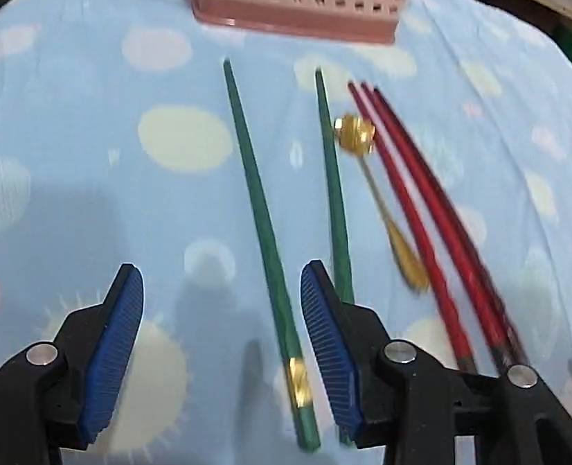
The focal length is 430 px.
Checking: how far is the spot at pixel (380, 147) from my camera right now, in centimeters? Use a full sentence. In camera coordinates, the spot at pixel (380, 147) has a depth of 26.1 cm.
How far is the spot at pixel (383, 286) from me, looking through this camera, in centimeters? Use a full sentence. The spot at pixel (383, 286) has a depth from the camera of 20.8 cm.
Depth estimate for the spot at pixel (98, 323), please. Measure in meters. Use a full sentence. In camera coordinates, the spot at pixel (98, 323) has a depth of 0.089 m.
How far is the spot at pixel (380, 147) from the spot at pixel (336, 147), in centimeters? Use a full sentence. In the real scene, the spot at pixel (380, 147) and the spot at pixel (336, 147) are separated by 3.0 cm, point to point.
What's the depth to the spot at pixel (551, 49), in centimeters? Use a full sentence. The camera sees the spot at pixel (551, 49) at a depth of 50.1 cm.
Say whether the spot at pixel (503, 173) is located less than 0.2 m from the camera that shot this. No
